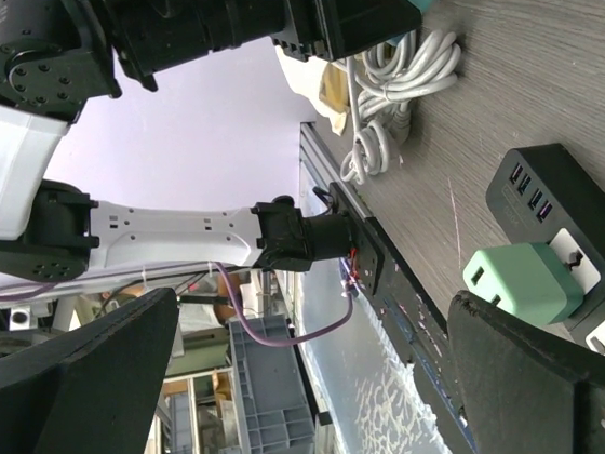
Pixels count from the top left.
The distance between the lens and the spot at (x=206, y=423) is 4.15 metres.
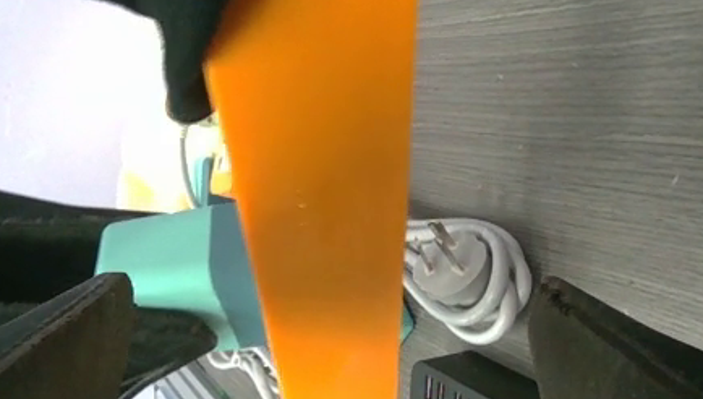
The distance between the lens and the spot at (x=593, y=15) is 0.28 metres.
